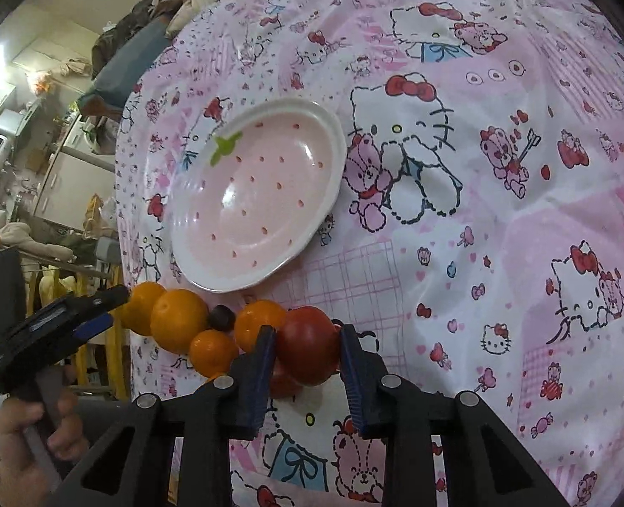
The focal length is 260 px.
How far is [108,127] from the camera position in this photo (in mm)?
574

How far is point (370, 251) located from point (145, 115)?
1.644 feet

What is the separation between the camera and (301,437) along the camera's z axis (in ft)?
0.491

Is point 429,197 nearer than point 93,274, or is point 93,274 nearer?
point 429,197

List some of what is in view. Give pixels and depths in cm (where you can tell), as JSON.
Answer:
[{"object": "red tomato", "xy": [309, 345], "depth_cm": 10.6}, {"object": "fridge", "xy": [72, 176]}, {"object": "dark grape", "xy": [221, 316], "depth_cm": 21.2}, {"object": "pink cartoon cloth", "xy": [488, 239], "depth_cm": 13.2}]

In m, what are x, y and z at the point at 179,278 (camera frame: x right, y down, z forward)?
(-0.145, 0.026, 0.261)

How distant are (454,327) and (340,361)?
0.069 meters

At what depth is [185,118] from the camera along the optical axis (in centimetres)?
35.9

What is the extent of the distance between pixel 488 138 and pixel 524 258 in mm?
84

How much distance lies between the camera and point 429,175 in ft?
0.492

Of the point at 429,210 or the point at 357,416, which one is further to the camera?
the point at 429,210

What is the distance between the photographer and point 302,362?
10.6cm

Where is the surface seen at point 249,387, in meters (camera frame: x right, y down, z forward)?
(-0.020, 0.042, 0.073)

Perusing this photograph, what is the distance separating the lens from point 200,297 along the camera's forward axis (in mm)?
241

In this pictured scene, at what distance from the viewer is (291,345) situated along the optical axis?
0.357 feet

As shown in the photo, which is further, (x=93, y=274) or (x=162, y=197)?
(x=93, y=274)

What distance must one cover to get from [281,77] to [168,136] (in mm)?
232

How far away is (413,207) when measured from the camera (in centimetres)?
15.5
